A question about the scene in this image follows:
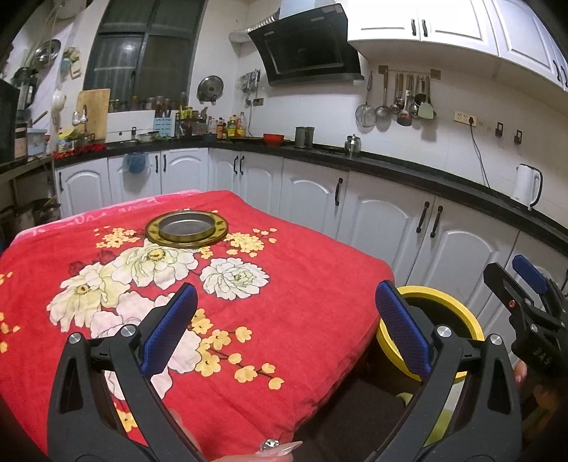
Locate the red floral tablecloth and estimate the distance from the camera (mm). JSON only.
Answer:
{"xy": [301, 284], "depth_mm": 353}

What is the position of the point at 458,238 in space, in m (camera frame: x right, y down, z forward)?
(0.660, 0.049, 0.633)

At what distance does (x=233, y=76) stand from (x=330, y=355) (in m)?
2.643

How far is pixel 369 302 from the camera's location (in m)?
0.324

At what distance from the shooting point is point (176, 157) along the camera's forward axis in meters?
1.466

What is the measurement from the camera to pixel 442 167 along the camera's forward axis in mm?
1032

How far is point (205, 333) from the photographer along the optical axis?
0.229 m

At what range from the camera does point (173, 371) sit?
0.553 ft

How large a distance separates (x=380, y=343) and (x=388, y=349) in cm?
2.5

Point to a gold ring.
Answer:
(187, 227)

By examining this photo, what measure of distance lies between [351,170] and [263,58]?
4.749 ft

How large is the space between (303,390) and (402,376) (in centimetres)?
20.9

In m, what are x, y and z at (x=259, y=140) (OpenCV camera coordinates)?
(-0.159, -0.561, 1.363)

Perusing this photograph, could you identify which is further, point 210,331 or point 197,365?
point 210,331

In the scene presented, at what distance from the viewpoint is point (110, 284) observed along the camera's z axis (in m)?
0.248

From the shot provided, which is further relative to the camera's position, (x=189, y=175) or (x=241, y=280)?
(x=189, y=175)

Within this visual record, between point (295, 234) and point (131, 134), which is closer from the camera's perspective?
point (295, 234)

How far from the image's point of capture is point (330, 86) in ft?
4.546

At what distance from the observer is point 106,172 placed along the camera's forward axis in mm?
1086
